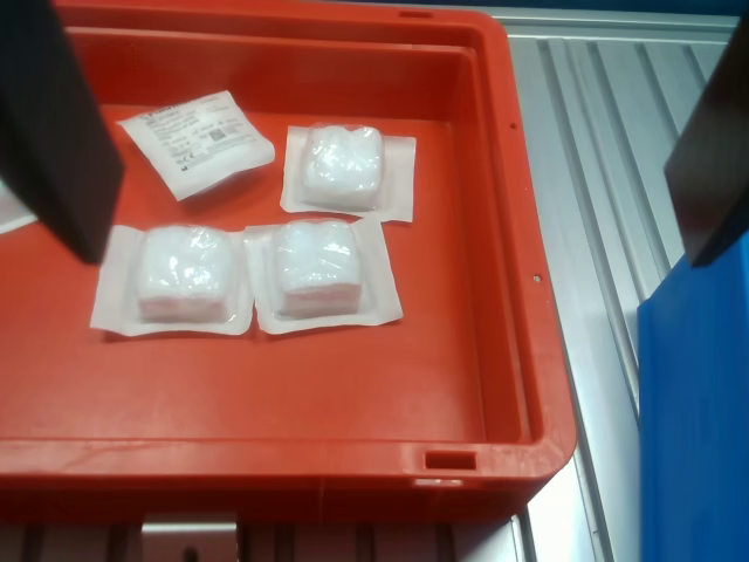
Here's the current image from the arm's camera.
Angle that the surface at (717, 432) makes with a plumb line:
2 degrees
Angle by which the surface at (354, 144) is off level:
1 degree
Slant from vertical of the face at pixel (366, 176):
66 degrees
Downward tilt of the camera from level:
58 degrees
